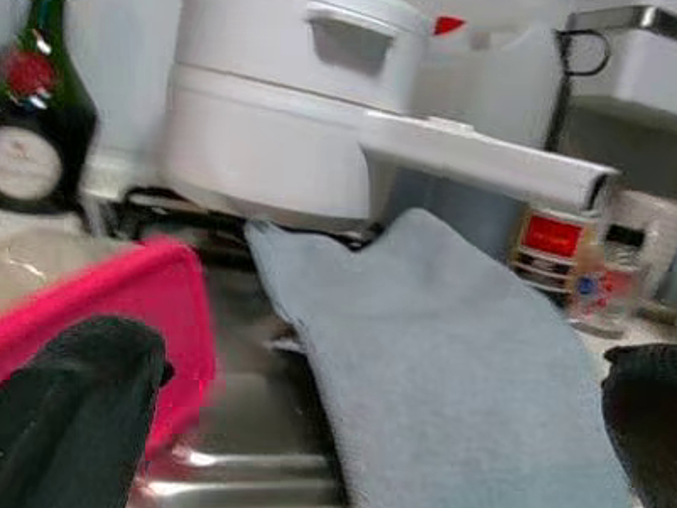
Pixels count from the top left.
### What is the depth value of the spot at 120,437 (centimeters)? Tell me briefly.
From the lens, the spot at 120,437 is about 8.4 centimeters away.

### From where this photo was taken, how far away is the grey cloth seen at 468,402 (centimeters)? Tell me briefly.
In camera coordinates, the grey cloth seen at 468,402 has a depth of 24.8 centimeters.

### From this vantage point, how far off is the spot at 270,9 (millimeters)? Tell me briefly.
The camera is separated from the spot at 270,9 by 460 millimeters.

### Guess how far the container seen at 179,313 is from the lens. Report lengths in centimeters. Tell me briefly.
The distance between the lens and the container seen at 179,313 is 22.5 centimeters.

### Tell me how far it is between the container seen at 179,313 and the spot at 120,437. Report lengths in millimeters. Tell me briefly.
The container seen at 179,313 and the spot at 120,437 sit about 143 millimeters from each other.

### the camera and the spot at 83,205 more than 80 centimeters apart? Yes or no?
no

